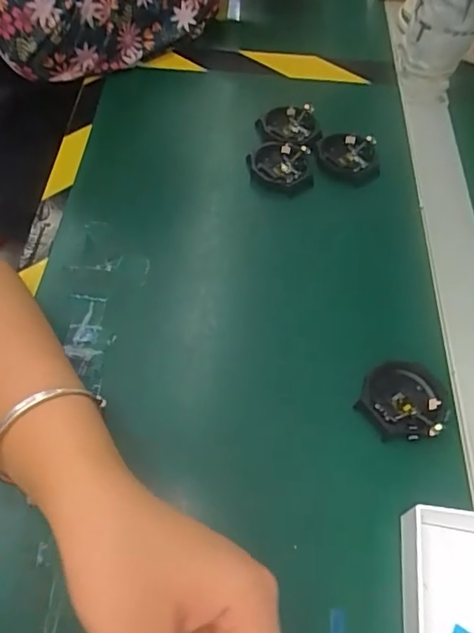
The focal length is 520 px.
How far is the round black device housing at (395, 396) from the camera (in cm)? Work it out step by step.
Edges: (353, 407), (448, 407)
Actual span ≈ 5.8 cm
Apparent span = 448 − 353 = 95 px
Depth = focal length × actual span / apparent span = 520 × 5.8 / 95 = 31.7 cm
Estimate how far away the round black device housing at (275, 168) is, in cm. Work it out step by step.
Edges: (247, 166), (310, 166)
Actual span ≈ 5.2 cm
Apparent span = 310 − 247 = 63 px
Depth = focal length × actual span / apparent span = 520 × 5.2 / 63 = 42.9 cm
